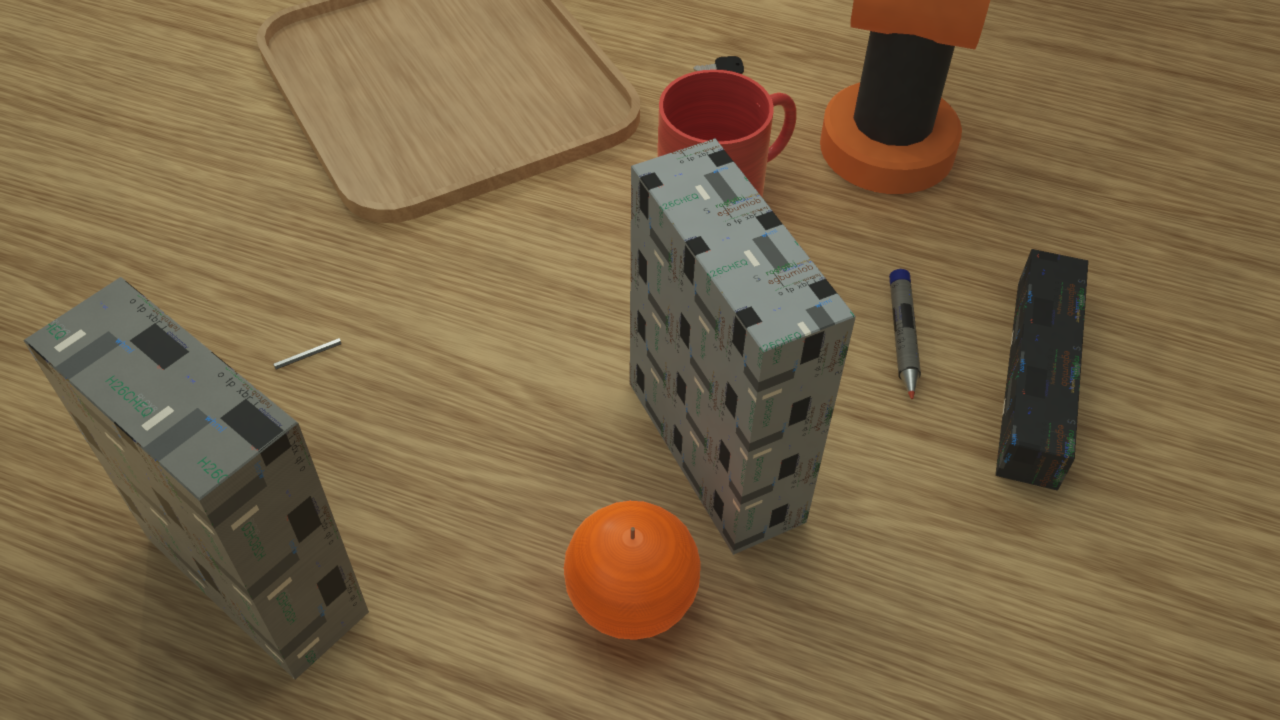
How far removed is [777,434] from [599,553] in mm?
125

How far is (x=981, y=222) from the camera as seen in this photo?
0.967m

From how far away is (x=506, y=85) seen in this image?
1.065m

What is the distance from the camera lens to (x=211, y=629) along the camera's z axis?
0.737 metres

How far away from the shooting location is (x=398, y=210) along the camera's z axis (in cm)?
95.0

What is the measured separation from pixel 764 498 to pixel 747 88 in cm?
35.7

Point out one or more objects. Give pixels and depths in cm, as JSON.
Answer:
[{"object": "key", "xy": [724, 64], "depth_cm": 108.7}]

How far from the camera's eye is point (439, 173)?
99.2 centimetres

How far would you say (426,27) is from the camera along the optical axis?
111.7 cm

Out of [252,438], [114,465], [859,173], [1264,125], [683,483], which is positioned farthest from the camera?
[1264,125]

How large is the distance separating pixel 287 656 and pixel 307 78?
57.7cm

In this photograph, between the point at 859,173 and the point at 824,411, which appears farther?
the point at 859,173

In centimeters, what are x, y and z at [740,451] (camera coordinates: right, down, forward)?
(5.9, 5.4, 69.0)

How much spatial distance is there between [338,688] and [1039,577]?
0.449 metres

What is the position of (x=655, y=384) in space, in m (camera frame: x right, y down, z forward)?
(0.011, 0.017, 0.800)

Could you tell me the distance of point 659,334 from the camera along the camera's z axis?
754 mm

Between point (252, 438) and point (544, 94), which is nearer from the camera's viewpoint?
point (252, 438)

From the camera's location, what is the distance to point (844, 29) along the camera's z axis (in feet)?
3.698
